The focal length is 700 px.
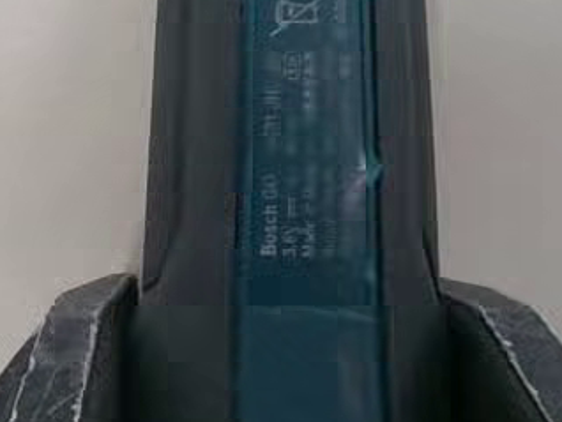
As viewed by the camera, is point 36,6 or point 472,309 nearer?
point 472,309

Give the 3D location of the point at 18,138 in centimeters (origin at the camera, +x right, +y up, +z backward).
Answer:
(-4.2, 1.2, -10.8)

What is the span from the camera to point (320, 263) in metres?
0.07

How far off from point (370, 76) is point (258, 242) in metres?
0.02

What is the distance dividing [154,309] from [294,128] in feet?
0.08

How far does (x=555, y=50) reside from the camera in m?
0.11

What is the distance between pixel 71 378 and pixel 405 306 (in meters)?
0.03

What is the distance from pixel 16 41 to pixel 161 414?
0.07m

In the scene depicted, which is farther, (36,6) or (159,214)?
(36,6)

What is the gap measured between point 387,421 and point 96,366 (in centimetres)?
3.0

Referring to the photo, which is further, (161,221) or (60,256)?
(60,256)

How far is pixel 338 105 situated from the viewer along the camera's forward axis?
0.08 metres

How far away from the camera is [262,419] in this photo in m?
0.07

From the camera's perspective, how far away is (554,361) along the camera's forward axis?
0.234ft

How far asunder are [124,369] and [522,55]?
77 mm

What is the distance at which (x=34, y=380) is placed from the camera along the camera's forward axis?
0.07 metres

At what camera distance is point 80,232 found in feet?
0.34

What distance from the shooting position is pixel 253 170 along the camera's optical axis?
0.244 ft

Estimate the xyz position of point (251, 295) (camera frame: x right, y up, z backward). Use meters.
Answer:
(-0.003, -0.009, -0.071)

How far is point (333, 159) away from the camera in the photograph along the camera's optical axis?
0.245 feet

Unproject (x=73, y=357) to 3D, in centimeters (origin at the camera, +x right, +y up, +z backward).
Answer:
(-2.1, -1.5, -6.9)
